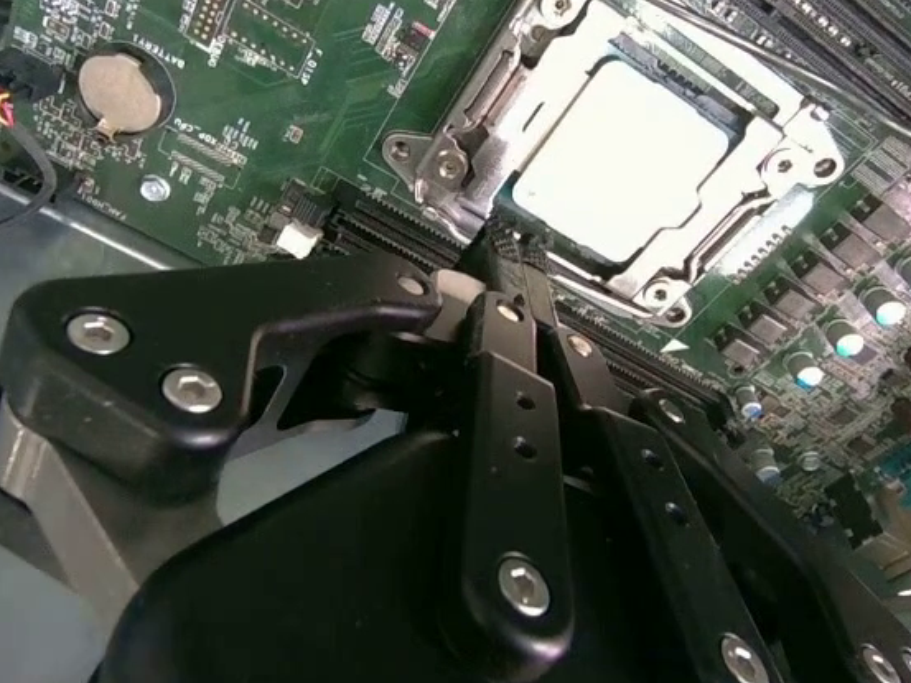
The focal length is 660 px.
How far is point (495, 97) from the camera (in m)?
0.155
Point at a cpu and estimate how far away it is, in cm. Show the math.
Position in the image: (635, 158)
Edge pixels: (575, 239), (675, 94)
Span in the image = √((675 − 575)² + (239 − 94)²) = 176 px
Real span ≈ 4.3 cm
Distance from the camera = focal length × real span / span in the image = 660 × 4.3 / 176 = 16.1 cm
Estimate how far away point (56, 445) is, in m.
0.068
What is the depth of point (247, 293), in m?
0.088
